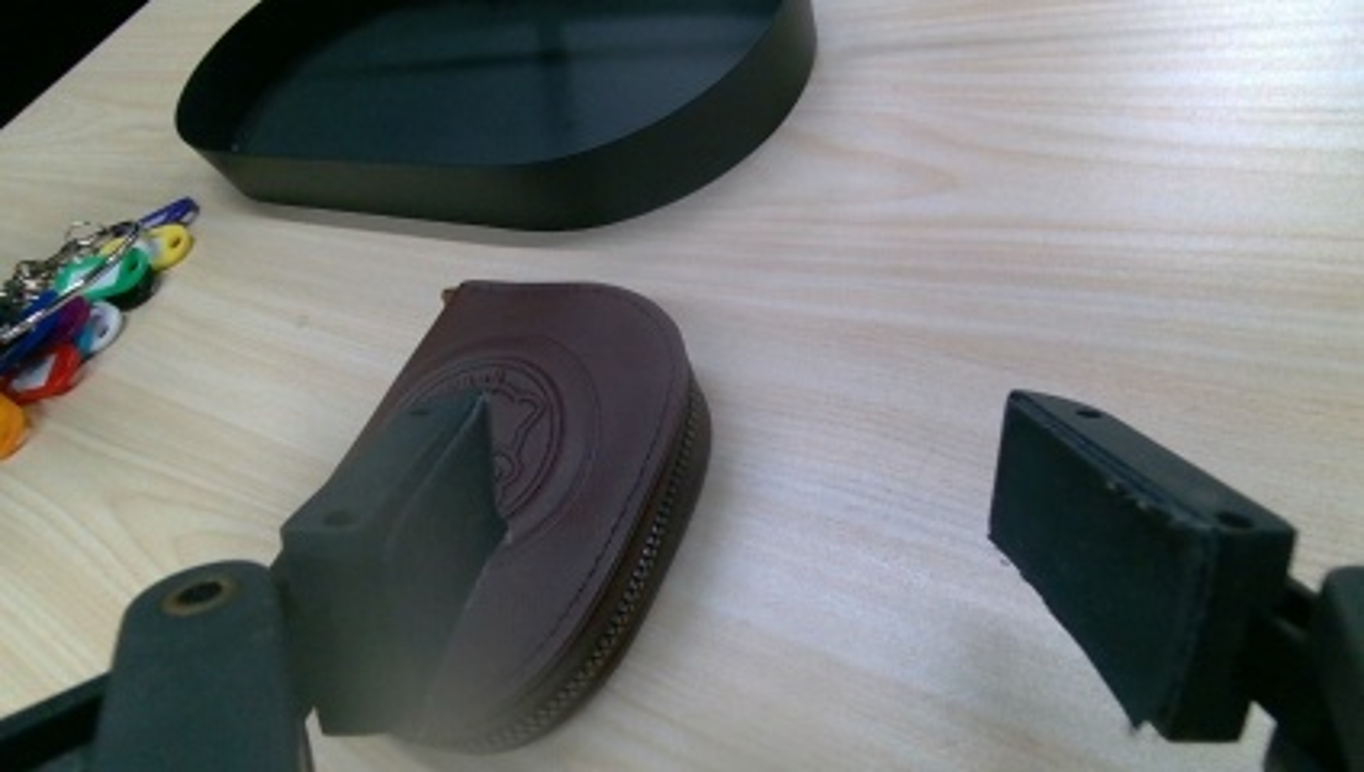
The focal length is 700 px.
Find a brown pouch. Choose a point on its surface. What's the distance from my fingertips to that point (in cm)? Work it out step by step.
Where the fingertips would meet: pixel (736, 426), depth ~ 11.2 cm
Brown pouch: pixel (564, 349), depth ~ 17.1 cm
Ahead = object depth - fingertip depth = 17.1 - 11.2 = 5.9 cm
Right of the fingertips ~ -3.7 cm
Down from the fingertips ~ -1.5 cm
Total distance = sqrt(ahead**2 + right**2 + down**2) = sqrt(5.9**2 + (-3.7)**2 + (-1.5)**2) = 7.1 cm
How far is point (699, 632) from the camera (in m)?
0.15
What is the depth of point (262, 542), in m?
0.20
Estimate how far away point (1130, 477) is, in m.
0.07
